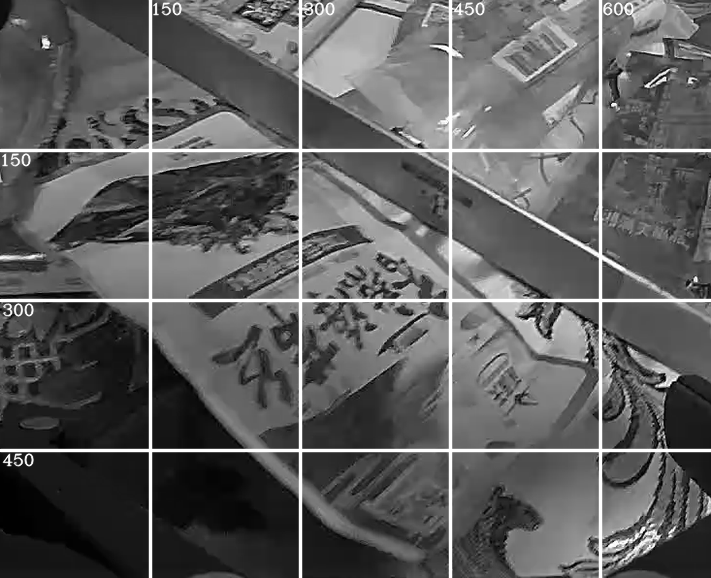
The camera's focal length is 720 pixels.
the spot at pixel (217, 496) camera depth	161 millimetres
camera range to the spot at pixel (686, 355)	193 millimetres
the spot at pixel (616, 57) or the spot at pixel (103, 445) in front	the spot at pixel (103, 445)
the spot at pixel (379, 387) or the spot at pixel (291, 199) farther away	the spot at pixel (291, 199)
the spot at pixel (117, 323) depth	182 millimetres
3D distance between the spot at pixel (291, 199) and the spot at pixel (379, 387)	66 millimetres
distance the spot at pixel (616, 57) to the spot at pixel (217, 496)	188 millimetres
